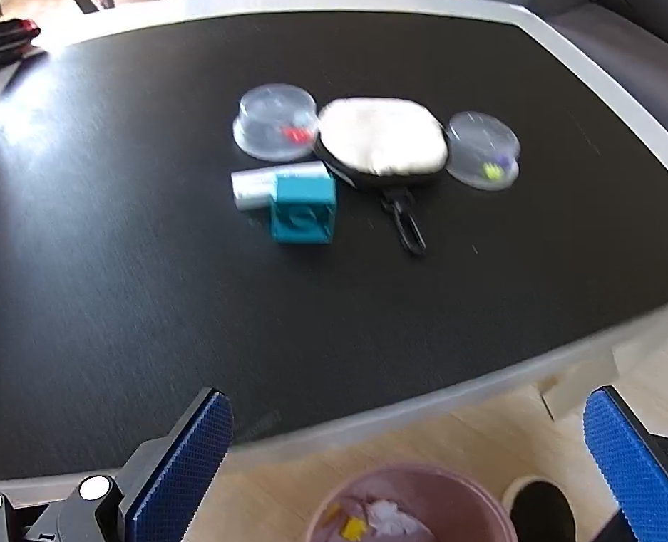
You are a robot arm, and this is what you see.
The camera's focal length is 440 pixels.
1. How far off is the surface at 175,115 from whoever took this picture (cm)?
30.2
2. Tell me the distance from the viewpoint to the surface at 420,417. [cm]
19.7
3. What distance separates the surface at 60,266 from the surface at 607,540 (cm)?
50.3
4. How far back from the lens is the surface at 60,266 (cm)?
21.6
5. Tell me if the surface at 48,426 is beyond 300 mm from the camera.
No.
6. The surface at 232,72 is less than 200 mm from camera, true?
No.
